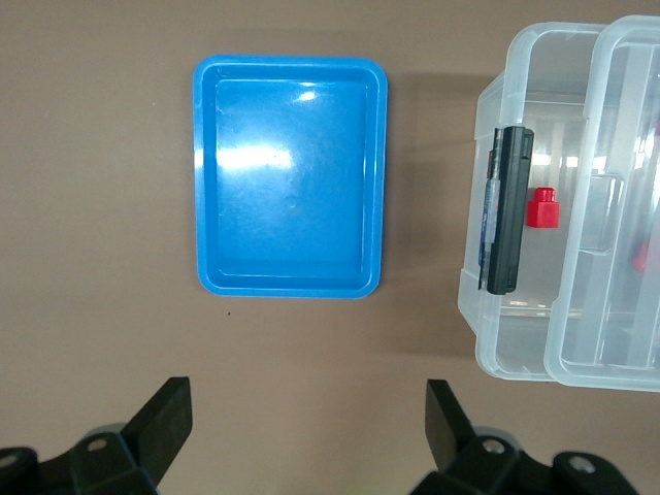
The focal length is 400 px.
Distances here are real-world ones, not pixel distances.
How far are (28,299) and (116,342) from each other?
146 mm

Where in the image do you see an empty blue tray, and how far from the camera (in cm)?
(206, 185), 56.4 cm

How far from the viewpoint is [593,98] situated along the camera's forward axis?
397 mm

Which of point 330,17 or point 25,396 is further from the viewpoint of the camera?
point 25,396

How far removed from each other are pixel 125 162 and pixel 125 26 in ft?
0.605

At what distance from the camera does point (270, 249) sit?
600 millimetres

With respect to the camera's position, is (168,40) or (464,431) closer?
(464,431)

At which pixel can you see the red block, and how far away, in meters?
(541, 207), 0.553 meters

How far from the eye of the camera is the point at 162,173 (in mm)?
580

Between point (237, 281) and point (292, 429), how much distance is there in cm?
26.3

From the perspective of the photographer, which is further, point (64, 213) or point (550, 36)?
point (64, 213)

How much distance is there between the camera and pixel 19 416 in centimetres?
63.9

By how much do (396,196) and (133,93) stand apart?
1.322ft

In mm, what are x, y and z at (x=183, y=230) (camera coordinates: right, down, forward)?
(-224, -32, 594)

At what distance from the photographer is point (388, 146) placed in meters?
0.577

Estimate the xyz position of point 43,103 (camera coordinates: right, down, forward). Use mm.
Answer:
(-410, -210, 561)

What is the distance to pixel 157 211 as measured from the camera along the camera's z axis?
589mm

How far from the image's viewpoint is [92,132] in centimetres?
56.9

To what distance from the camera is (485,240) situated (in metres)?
0.443
